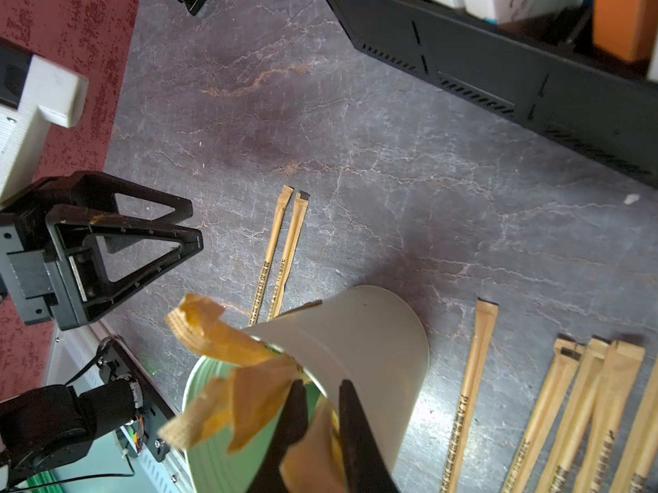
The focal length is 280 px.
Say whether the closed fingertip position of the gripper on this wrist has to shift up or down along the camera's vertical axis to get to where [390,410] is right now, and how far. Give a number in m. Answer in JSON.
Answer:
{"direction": "down", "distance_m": 0.027}

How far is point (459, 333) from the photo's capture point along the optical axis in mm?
230

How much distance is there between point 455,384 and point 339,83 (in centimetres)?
27.9

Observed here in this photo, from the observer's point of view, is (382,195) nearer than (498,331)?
No

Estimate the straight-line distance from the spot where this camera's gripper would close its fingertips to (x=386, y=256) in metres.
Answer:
0.173

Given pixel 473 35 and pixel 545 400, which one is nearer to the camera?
pixel 473 35

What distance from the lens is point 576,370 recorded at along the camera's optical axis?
19.4 cm

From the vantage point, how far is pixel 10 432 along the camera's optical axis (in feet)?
0.992

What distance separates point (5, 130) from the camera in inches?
6.06

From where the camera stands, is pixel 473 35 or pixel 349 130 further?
pixel 349 130

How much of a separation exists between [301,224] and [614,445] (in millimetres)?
284

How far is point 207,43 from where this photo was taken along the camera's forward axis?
36.4 cm

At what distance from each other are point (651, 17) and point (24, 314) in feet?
1.069

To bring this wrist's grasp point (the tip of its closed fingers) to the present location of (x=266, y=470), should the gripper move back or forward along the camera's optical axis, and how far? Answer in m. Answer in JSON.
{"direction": "back", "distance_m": 0.033}

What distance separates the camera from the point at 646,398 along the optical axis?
18.1 cm

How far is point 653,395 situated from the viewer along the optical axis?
179 millimetres

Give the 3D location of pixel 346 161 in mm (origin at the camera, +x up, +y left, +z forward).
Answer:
(79, -17, 273)

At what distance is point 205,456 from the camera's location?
0.496ft

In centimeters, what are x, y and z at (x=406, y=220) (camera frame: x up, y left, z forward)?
(2.2, -6.8, 24.8)

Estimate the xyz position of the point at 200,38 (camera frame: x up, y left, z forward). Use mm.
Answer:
(263, 175, 369)

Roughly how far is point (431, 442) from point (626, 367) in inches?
5.71

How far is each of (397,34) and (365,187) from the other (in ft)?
0.369

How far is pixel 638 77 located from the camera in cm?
11.6

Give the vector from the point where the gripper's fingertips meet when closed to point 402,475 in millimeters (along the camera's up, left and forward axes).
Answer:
(-142, -66, 156)

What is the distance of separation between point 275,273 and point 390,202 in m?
0.147

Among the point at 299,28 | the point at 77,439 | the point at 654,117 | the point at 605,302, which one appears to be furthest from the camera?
the point at 77,439

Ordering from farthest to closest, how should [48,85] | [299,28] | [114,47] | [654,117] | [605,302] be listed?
[114,47] → [299,28] → [605,302] → [48,85] → [654,117]
